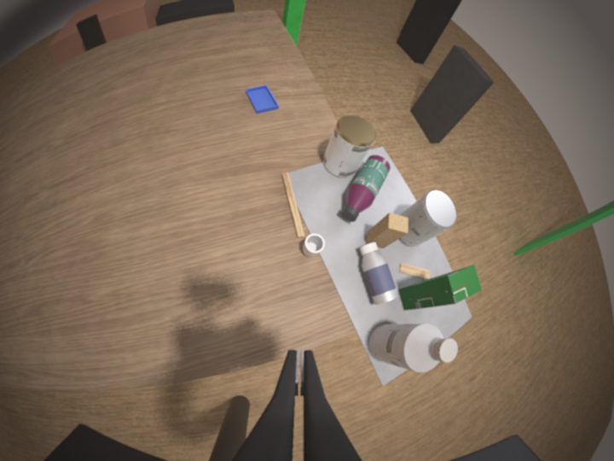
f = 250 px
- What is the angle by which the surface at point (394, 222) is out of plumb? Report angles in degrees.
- 90°
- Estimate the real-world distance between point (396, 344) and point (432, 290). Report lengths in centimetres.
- 9.9 centimeters
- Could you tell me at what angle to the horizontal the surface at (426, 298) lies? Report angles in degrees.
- 90°
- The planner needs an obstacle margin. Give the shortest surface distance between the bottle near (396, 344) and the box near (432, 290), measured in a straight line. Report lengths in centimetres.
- 3.4 centimeters
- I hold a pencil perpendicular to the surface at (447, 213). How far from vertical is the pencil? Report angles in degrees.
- 0°
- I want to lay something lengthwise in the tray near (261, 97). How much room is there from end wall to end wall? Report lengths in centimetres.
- 7.8 centimeters
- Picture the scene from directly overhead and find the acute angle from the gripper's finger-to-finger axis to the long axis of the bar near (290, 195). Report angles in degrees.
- 74°
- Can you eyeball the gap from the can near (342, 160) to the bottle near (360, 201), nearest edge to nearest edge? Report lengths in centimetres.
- 0.6 centimeters
